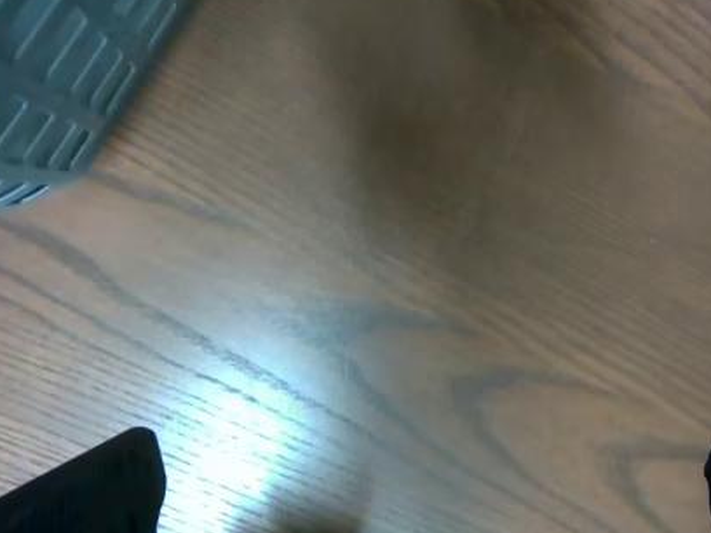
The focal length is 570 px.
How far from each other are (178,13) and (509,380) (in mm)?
277

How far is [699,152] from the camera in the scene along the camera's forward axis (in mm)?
334

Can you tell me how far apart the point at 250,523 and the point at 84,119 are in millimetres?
233

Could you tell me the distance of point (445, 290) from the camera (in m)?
0.33

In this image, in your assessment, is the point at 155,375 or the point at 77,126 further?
the point at 155,375

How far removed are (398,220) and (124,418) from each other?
0.19 meters

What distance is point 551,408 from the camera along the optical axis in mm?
337

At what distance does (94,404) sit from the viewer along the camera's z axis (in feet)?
1.09

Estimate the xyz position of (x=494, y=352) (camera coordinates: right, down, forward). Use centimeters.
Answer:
(8.4, 5.2, 33.6)

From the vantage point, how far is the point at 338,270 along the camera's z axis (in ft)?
1.09

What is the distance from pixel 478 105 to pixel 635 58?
10.7 centimetres

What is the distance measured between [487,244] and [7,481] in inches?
11.70

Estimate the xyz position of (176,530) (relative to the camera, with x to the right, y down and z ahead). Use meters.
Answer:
(-0.100, 0.150, 0.336)

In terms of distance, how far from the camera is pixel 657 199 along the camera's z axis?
13.18 inches

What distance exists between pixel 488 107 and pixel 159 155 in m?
0.19

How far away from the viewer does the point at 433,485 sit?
33.7cm

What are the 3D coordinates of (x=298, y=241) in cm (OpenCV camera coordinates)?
(-3.1, -1.5, 33.3)

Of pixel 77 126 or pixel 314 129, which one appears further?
pixel 314 129

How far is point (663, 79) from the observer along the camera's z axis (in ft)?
1.09

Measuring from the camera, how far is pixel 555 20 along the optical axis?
0.33 m

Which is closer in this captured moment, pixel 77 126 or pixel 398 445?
pixel 77 126
